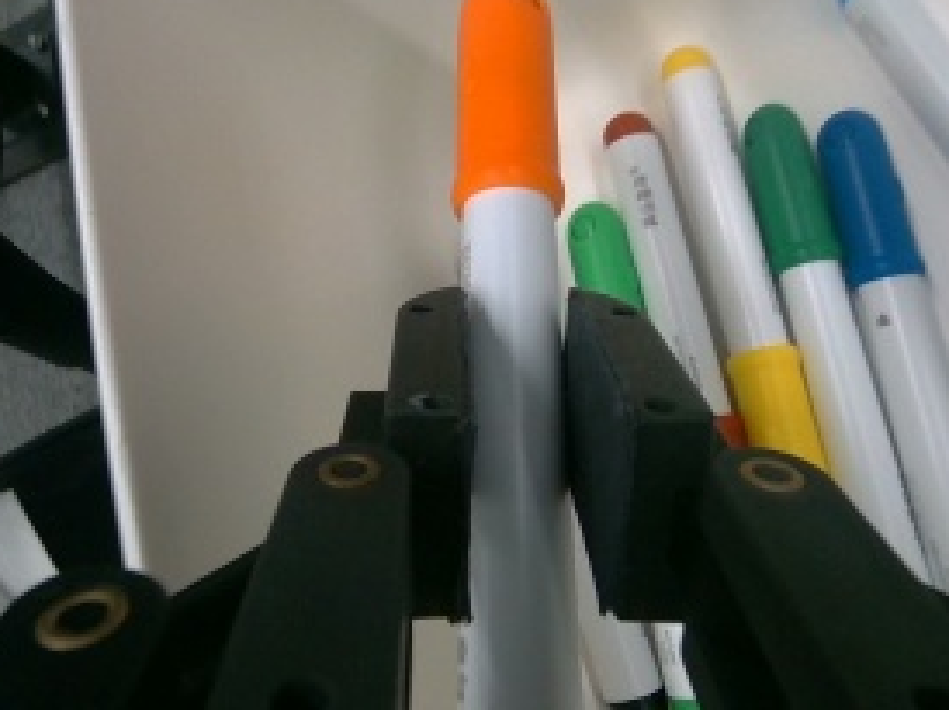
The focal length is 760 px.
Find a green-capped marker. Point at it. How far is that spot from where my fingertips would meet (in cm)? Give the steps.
Where the fingertips would meet: pixel (499, 338), depth ≈ 11.2 cm
Green-capped marker: pixel (604, 271), depth ≈ 20.1 cm
Forward = object depth - fingertip depth = 20.1 - 11.2 = 8.9 cm
Right of the fingertips ≈ 3.5 cm
Down from the fingertips ≈ -1.3 cm
Straight-line distance = √(forward² + right² + down²) = √(8.9² + 3.5² + (-1.3)²) = 9.7 cm
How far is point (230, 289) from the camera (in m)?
0.121
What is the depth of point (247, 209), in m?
0.136
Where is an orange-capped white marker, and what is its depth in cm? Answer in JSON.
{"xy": [517, 663], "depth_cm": 8.3}
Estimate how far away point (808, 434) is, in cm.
17.8
